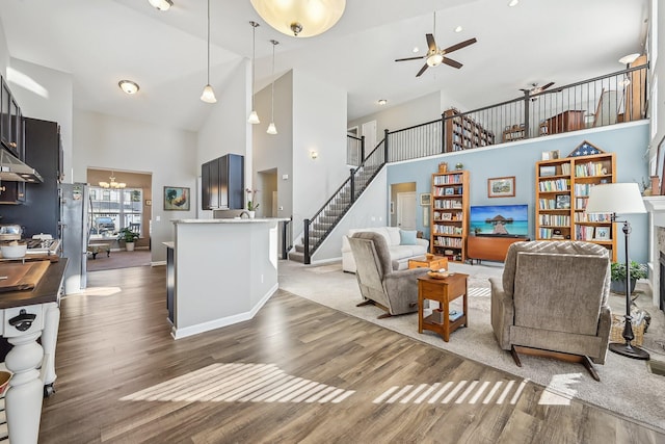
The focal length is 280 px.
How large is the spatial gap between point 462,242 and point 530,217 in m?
1.51

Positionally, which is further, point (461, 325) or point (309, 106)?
point (309, 106)

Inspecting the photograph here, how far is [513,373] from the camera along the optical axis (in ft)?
7.04

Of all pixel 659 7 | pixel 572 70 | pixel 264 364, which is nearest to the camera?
pixel 264 364

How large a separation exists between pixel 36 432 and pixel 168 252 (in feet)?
6.81

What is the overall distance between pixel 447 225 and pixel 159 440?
7373 millimetres

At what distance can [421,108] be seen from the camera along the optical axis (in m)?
9.49

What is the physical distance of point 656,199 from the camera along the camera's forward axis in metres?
2.37

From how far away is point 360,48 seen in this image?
682cm

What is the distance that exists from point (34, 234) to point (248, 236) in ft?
10.4

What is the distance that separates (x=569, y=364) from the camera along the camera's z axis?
227 centimetres

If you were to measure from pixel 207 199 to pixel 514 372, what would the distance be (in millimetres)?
6451

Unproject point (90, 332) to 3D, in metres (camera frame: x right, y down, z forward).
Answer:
(-2.54, 1.16, 2.94)

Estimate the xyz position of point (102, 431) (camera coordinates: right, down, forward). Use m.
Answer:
(-1.31, 1.19, 1.60)

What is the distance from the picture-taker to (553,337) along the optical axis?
7.26ft

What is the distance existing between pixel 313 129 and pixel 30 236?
6.25 metres

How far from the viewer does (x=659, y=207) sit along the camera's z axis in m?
2.37

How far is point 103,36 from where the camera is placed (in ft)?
15.6

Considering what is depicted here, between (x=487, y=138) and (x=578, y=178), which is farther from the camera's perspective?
(x=487, y=138)

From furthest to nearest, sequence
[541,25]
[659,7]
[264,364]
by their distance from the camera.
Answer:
1. [541,25]
2. [659,7]
3. [264,364]

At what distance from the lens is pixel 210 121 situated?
712cm

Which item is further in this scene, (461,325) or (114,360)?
(461,325)

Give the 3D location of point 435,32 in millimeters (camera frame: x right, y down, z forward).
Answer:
(2376, -4346, 6422)
